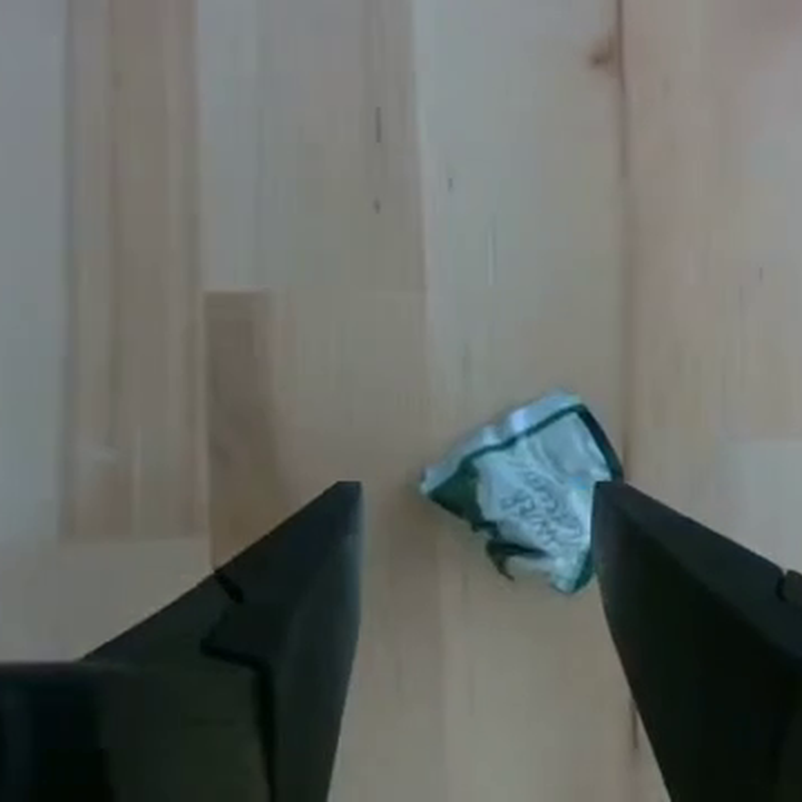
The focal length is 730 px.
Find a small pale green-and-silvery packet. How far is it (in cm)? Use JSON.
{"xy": [515, 477], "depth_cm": 13.8}
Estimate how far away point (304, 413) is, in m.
0.142
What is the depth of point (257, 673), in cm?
5.9
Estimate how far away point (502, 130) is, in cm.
15.0
